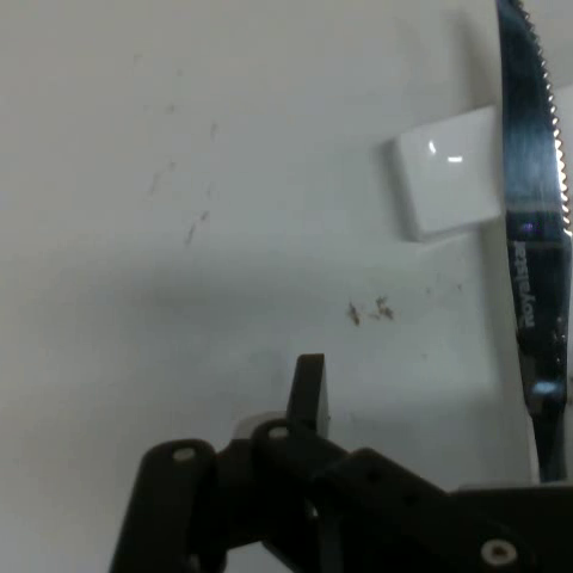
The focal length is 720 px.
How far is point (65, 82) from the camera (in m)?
0.228
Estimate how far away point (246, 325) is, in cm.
22.2
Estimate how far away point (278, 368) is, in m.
0.221
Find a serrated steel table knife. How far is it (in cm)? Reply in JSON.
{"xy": [533, 239], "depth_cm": 20.0}
